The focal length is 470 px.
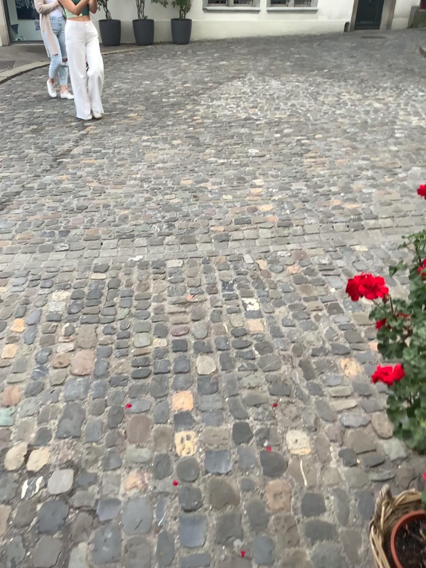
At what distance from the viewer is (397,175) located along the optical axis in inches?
161

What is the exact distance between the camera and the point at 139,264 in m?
2.96

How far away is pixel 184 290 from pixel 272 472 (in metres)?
1.26

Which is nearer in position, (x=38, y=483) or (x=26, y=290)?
(x=38, y=483)

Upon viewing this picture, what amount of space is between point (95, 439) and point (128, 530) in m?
0.41

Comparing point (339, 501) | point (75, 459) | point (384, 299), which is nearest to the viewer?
point (384, 299)

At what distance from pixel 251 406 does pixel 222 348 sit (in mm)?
388

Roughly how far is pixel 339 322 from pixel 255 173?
2165 mm

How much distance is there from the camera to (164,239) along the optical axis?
127 inches

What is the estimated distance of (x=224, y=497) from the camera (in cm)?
157

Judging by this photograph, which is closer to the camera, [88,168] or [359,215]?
[359,215]

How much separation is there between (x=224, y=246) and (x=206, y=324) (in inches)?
33.4

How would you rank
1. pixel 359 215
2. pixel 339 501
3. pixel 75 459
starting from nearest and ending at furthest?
pixel 339 501 < pixel 75 459 < pixel 359 215

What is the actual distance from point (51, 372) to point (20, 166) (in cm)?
306

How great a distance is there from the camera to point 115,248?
10.3 ft

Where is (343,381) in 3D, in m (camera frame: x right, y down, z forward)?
(0.57, 0.45, 2.04)

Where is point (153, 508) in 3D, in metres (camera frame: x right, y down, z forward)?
(-0.19, 0.76, 1.55)

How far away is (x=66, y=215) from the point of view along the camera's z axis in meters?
3.61

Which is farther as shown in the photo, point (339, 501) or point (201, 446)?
point (201, 446)

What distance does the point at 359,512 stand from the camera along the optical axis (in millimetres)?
1528

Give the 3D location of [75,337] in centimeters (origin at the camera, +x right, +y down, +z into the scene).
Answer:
(-68, 30, 235)

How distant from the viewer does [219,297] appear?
8.62ft

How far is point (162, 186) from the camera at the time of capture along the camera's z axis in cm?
405
